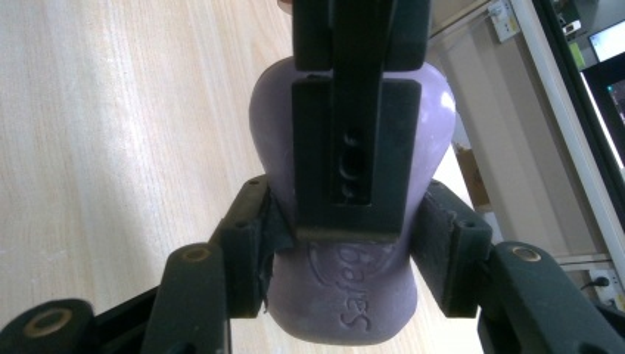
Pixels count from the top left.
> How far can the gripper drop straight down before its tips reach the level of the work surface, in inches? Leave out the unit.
4.3
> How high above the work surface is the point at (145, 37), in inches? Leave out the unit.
0.0
